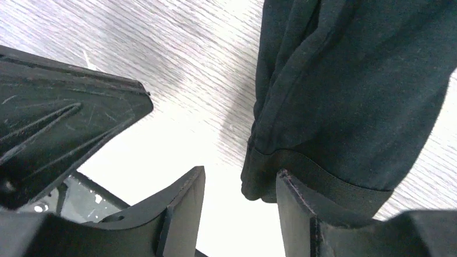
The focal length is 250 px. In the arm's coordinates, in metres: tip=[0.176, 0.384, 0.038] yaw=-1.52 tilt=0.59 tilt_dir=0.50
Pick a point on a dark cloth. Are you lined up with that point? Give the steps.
Dark cloth: pixel (360, 58)
Spot straight below the gripper: (242, 167)
Error right in the picture ≈ 0.058 m
Error up in the picture ≈ 0.065 m
Picture right, in the arm's axes = (cos(yaw), sin(yaw)) = (cos(-1.52), sin(-1.52)) = (0.051, -0.999)
Picture up, in the arm's axes = (-sin(yaw), cos(yaw)) = (0.999, 0.051)
Move = error right × picture right + error up × picture up = 0.058 × (0.051, -0.999) + 0.065 × (0.999, 0.051) = (0.068, -0.055) m
Goal = tip + move = (0.176, 0.384) + (0.068, -0.055) = (0.244, 0.329) m
Distance to move = √(0.068² + (-0.055)²) = 0.087 m
Lined up (within 0.02 m)? 0.087 ≥ 0.02, so no
